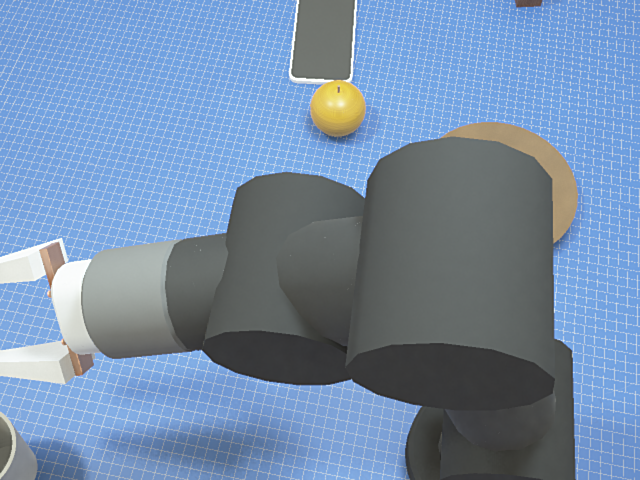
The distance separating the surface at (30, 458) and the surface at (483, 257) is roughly 504mm.
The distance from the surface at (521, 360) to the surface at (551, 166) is 554mm.
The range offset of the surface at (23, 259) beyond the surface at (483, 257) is 166mm.
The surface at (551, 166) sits 833mm from the camera.
